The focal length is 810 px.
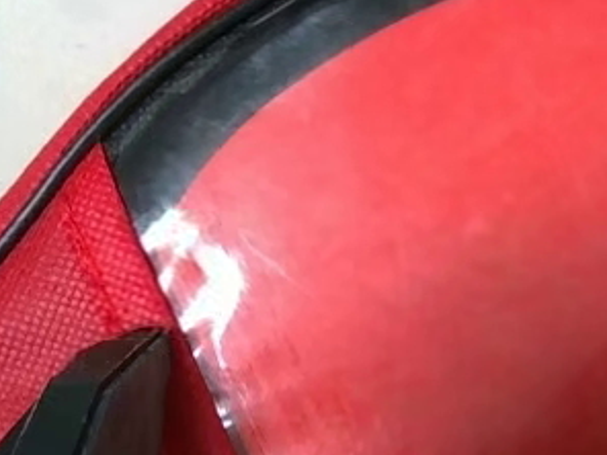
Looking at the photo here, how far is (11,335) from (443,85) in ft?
0.258

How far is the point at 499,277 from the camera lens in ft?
0.413

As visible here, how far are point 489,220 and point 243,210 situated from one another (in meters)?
0.039

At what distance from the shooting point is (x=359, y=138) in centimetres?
13.2

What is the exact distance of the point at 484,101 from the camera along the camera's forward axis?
134mm

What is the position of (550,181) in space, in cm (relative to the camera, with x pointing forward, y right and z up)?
(13.0, 4.0, 0.7)

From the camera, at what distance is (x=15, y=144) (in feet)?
0.462

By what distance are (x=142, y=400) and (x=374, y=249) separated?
4.4 centimetres

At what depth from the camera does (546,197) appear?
12.9 cm

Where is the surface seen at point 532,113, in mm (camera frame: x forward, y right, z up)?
(133, 38, 19)

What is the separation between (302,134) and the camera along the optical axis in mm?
133

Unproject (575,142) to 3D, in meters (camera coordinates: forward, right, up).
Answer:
(0.132, 0.044, 0.014)

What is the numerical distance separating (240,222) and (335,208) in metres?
0.015

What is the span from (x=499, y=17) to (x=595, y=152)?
0.028 metres

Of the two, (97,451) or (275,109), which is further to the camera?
(275,109)

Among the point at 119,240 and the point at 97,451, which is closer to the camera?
the point at 97,451

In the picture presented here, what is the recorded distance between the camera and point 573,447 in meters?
0.119

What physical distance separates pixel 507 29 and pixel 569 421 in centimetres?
6.5

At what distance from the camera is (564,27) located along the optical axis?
0.136 meters

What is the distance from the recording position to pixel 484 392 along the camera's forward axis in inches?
4.77

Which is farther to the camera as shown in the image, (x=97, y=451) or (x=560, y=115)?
(x=560, y=115)
